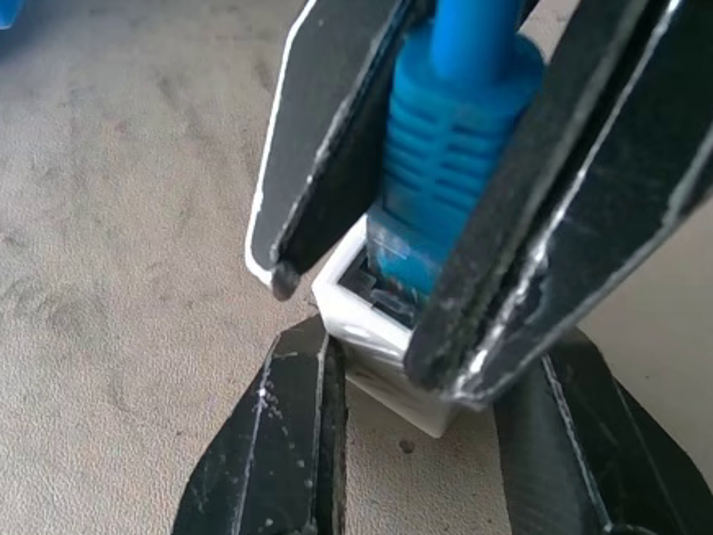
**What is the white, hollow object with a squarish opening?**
A white coupler or socket

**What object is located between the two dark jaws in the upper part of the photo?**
It is a blue cable with a plug at its end.

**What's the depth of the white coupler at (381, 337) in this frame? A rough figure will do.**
The range from the camera to the white coupler at (381, 337) is 9 cm.

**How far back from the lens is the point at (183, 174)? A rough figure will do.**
The distance between the lens and the point at (183, 174) is 12 cm.

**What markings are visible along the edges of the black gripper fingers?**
The edges bear pale scratches and worn patches.

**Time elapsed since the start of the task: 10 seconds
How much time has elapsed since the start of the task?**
10 seconds

